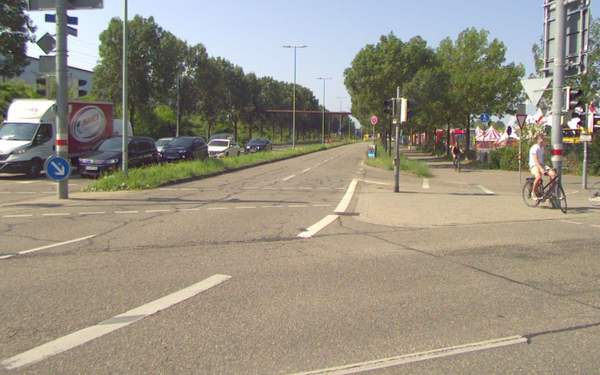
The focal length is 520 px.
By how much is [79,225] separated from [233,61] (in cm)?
6473

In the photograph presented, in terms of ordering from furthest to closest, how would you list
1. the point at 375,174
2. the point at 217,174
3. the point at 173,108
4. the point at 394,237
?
the point at 173,108, the point at 375,174, the point at 217,174, the point at 394,237

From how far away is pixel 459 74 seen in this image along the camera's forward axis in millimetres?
36103

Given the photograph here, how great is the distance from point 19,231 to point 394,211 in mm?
7860

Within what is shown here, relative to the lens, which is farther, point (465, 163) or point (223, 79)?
point (223, 79)

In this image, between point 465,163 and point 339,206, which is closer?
point 339,206

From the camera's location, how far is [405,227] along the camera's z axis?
999cm

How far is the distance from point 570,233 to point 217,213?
22.1ft

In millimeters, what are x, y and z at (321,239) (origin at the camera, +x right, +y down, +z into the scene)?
(329, 806, 8476)

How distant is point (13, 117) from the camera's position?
63.3 feet

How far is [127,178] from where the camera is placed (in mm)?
16536

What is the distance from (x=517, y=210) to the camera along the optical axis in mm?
13094

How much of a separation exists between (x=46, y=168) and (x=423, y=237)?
31.5 feet

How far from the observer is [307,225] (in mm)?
9859

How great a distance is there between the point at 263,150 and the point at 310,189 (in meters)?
18.9

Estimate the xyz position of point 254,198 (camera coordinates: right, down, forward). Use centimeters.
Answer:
(-126, 27, 1421)

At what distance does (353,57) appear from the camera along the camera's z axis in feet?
113

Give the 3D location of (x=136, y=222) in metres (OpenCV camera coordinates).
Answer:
(-3.11, 0.63, 9.69)

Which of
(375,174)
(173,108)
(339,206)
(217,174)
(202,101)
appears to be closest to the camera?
(339,206)

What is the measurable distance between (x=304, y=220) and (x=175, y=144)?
1851 cm

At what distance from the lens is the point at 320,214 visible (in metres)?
11.3

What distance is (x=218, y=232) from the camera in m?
8.94
